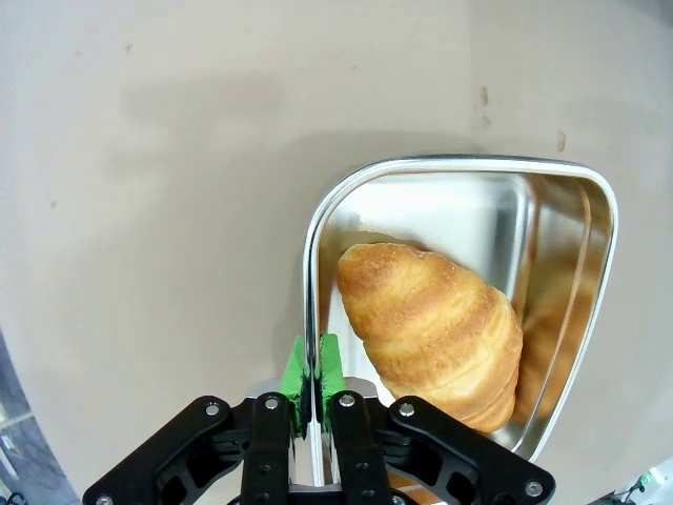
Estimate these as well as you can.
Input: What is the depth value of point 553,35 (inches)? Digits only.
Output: 6.7
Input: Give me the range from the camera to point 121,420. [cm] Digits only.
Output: 22.2
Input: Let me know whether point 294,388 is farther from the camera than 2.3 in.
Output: Yes
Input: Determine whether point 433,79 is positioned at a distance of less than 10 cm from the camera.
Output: No
